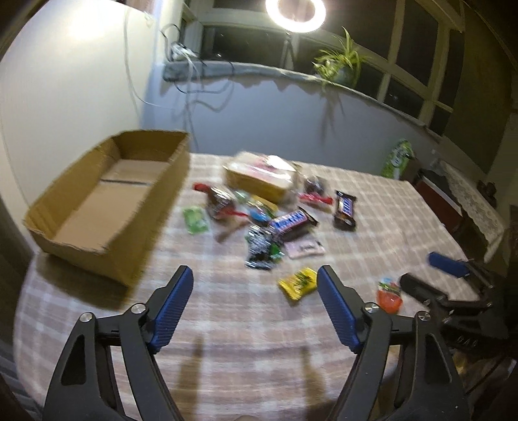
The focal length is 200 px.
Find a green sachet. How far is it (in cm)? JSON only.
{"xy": [195, 220], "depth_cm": 24.1}
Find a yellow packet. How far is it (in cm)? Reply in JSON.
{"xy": [299, 282], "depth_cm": 19.1}
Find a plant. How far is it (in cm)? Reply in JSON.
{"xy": [340, 65], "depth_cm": 55.6}
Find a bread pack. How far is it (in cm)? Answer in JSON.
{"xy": [262, 175], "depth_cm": 28.8}
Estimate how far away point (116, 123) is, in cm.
38.8
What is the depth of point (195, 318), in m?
0.154
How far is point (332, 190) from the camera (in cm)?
35.2
